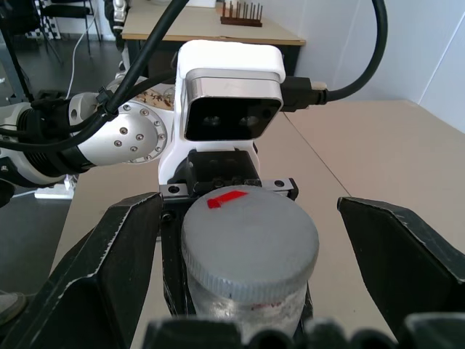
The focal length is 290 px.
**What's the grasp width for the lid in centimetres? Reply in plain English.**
About 4.4 cm, judging by the image.

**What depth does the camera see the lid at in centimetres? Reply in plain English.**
The depth is 9.1 cm.

